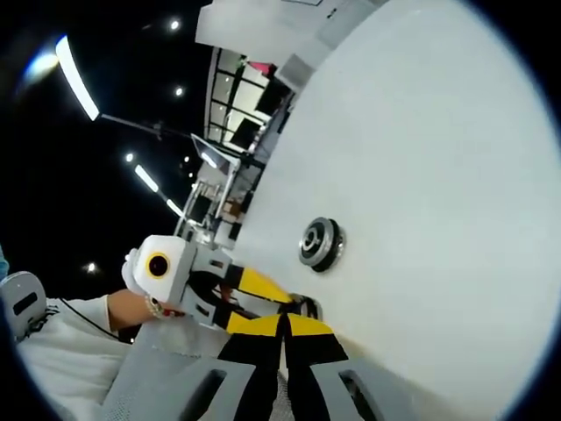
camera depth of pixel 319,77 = 58.7 centimetres
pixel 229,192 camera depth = 73.4 centimetres
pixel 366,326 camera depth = 8.9 centimetres
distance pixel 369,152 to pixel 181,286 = 24.1 centimetres
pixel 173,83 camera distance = 206.9 centimetres
